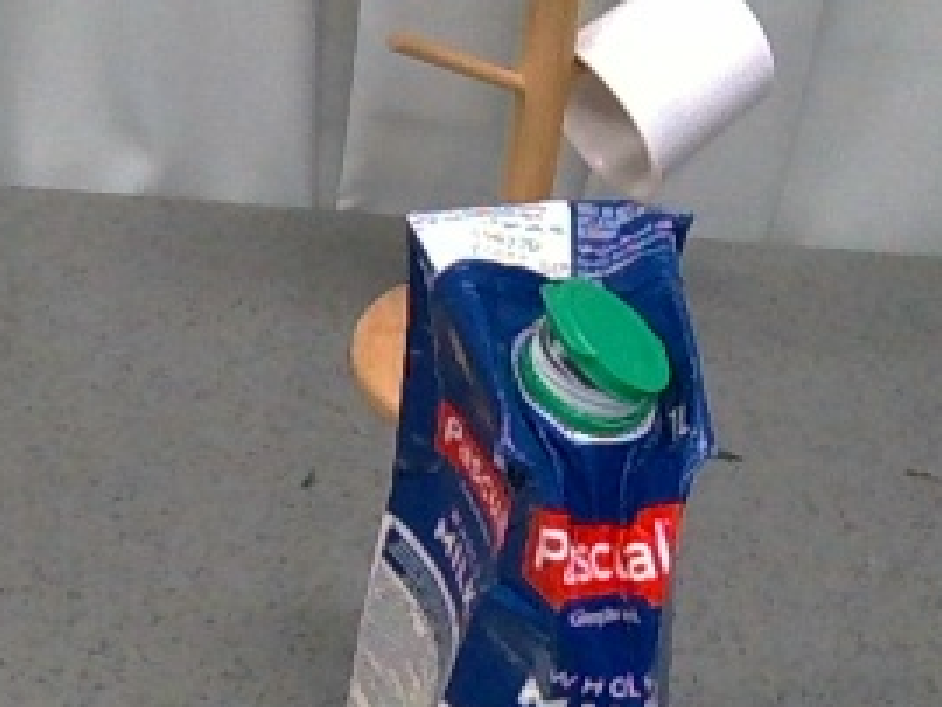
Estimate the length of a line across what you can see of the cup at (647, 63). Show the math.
Real span: about 6.2 cm
Edges: (603, 15), (713, 133)
Span in pixels = sqrt((713 - 603)^2 + (133 - 15)^2) = 161 px
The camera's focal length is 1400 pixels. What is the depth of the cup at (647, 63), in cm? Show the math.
Depth = focal length * real span / span in pixels = 1400 * 6.2 / 161 = 53.9 cm
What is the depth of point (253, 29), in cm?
69.0
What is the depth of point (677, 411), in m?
0.29
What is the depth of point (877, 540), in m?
0.55
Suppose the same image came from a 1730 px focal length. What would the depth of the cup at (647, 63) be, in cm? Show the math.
Depth = focal length * real span / span in pixels = 1730 * 6.2 / 161 = 66.6 cm
